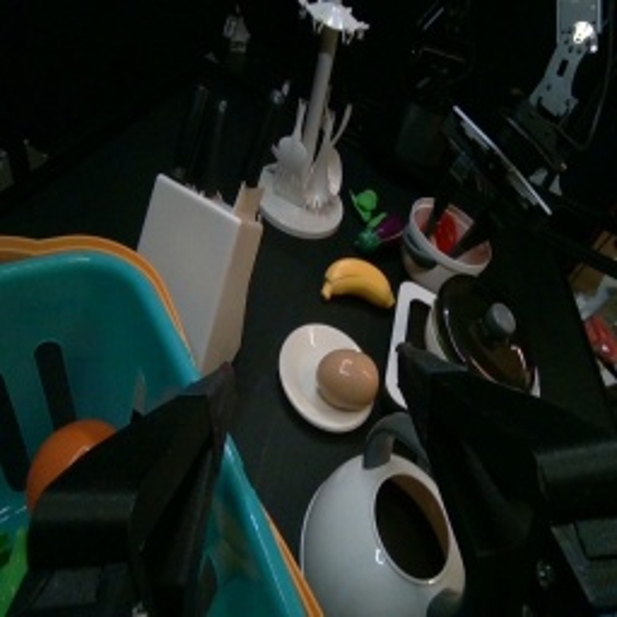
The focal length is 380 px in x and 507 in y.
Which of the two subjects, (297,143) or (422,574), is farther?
(297,143)

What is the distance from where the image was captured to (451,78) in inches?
22.44

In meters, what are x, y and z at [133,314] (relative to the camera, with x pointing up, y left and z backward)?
(-0.001, 0.097, -0.207)

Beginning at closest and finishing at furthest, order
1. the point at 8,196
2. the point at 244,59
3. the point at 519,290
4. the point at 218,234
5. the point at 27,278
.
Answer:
the point at 27,278 < the point at 218,234 < the point at 8,196 < the point at 519,290 < the point at 244,59

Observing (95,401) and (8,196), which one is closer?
(95,401)

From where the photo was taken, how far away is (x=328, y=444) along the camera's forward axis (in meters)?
0.311

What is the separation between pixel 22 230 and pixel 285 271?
25.1cm

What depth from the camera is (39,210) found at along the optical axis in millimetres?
367

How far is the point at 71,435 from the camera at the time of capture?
216 mm

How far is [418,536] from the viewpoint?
216mm

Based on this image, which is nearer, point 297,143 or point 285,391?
point 285,391

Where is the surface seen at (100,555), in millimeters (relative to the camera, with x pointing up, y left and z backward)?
(-34, 38, -69)

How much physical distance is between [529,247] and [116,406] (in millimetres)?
615

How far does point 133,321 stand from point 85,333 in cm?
3.4

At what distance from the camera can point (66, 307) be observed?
0.205 meters

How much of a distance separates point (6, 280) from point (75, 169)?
27.7cm

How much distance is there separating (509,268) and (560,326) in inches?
3.53

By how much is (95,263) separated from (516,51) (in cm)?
76.3

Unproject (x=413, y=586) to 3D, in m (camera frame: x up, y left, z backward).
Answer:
(-0.108, -0.054, -0.196)

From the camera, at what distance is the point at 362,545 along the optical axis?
0.685 ft

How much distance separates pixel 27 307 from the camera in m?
0.194

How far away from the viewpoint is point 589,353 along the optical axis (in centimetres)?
49.2

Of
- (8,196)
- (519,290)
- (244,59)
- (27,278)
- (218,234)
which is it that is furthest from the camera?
(244,59)
